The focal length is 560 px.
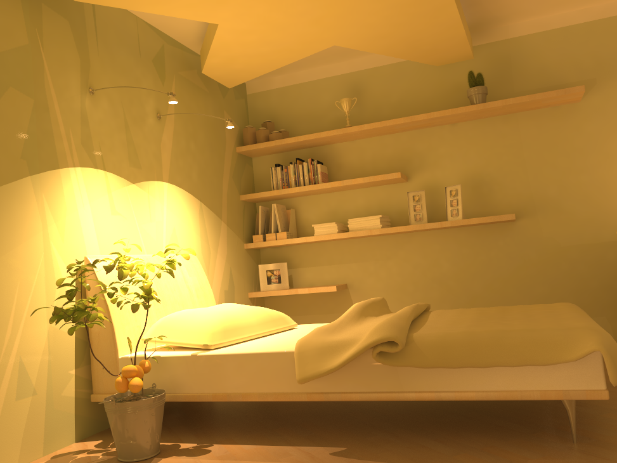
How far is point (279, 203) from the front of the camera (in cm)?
482

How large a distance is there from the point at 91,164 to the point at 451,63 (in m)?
2.80

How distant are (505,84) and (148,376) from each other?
3.26 meters

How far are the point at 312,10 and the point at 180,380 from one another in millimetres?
2090

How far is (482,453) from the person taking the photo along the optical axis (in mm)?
2043

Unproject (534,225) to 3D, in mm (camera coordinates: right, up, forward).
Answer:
(1653, 44, 4119)

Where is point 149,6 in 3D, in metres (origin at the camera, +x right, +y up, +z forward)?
(-0.82, 1.17, 2.92)

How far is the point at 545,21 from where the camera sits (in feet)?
13.6

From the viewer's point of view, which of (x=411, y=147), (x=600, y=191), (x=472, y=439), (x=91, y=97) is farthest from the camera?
(x=411, y=147)

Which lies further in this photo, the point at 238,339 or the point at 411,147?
the point at 411,147

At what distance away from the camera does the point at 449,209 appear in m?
4.15

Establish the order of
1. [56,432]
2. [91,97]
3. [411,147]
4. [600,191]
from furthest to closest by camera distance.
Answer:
[411,147], [600,191], [91,97], [56,432]

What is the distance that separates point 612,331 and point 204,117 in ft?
10.8

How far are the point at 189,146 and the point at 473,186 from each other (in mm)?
2129

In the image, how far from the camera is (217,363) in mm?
2520

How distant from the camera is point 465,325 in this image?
7.85ft

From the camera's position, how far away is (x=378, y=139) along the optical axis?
454 cm

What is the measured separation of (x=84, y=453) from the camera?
249 cm

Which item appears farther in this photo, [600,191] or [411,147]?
[411,147]

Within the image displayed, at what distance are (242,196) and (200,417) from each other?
6.82ft

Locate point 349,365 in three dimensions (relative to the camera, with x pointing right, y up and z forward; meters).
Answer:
(0.17, -0.55, 2.31)

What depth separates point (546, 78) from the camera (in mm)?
4124

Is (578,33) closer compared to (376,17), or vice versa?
(376,17)
